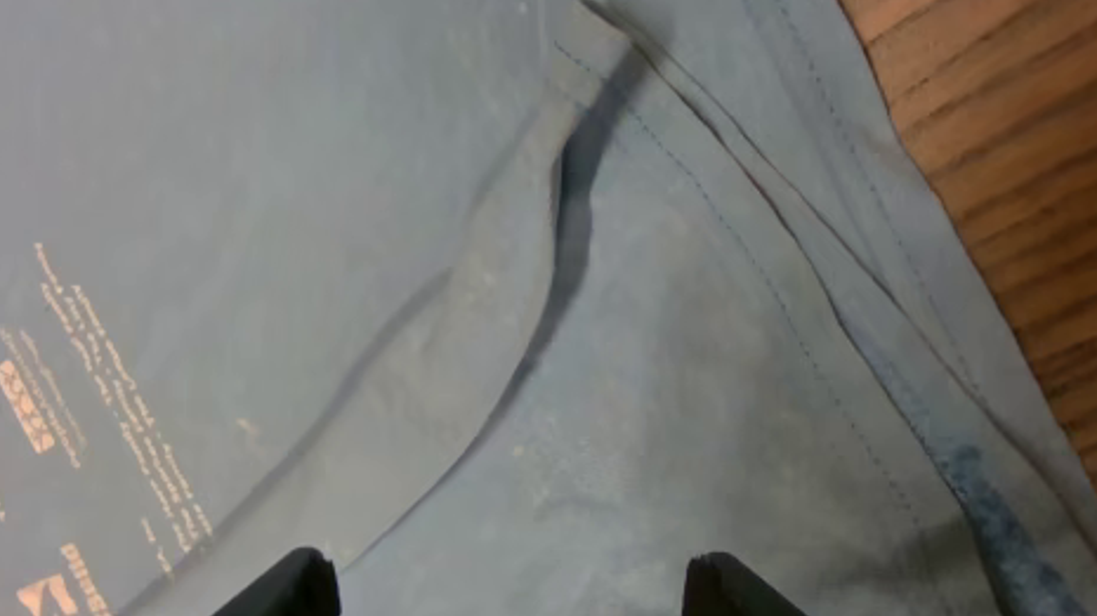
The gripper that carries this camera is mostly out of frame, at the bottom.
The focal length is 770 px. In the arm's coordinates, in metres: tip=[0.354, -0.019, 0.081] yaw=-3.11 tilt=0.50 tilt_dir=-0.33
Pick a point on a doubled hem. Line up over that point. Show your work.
Doubled hem: at (869, 338)
Spot straight below the gripper: (691, 377)
Offset right in the image ~ 0.034 m
Offset up in the image ~ 0.014 m
Image right, in the arm's axes = (cos(yaw), sin(yaw)) = (cos(-3.11), sin(-3.11)) = (-1.000, -0.032)
Image up, in the arm's axes = (-sin(yaw), cos(yaw)) = (0.032, -1.000)
Move = offset right * image right + offset up * image up = 0.034 * (-1.000, -0.032) + 0.014 * (0.032, -1.000) = (-0.034, -0.015) m
Goal = tip + move = (0.354, -0.019) + (-0.034, -0.015) = (0.320, -0.034) m
Distance to move = sqrt((-0.034)**2 + (-0.015)**2) = 0.037 m
Lined up before the move (within 0.02 m)? 0.037 >= 0.02, so no
